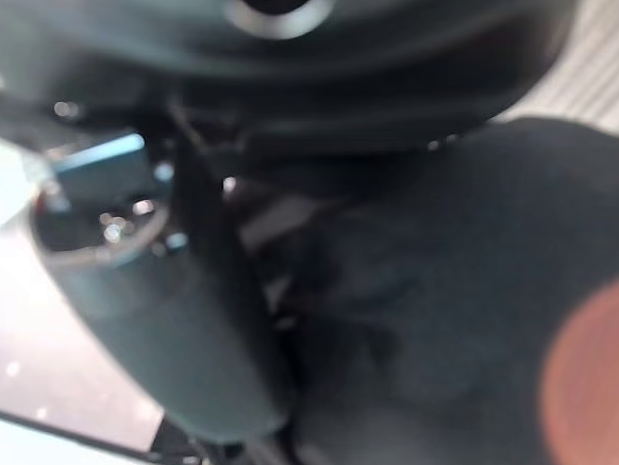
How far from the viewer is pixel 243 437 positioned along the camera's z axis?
8.1cm

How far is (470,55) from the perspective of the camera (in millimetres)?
64

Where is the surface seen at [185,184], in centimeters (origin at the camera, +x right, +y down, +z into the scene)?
(-2.4, -0.9, 6.1)

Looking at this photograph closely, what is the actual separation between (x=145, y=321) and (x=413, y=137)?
0.243 ft

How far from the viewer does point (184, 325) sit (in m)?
0.062

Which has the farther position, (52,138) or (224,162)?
(224,162)

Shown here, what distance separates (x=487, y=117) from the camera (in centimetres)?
8.2

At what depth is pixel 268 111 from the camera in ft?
0.220

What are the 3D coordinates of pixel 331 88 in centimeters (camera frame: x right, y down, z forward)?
(0.4, -2.9, 6.7)

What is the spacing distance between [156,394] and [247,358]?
25 mm

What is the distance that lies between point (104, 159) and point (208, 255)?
2.4 cm

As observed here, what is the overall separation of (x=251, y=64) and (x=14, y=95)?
0.037 metres

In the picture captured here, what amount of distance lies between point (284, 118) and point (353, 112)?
0.015 meters

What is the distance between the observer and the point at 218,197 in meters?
0.072

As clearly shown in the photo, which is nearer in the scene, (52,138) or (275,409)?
(52,138)

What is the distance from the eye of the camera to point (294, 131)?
0.073 metres

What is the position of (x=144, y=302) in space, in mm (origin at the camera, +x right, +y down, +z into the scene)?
(-30, 13, 56)

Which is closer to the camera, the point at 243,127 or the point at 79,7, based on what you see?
the point at 79,7

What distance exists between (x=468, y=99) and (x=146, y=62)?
2.56 inches

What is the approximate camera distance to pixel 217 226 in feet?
0.226

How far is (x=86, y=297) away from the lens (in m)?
0.052
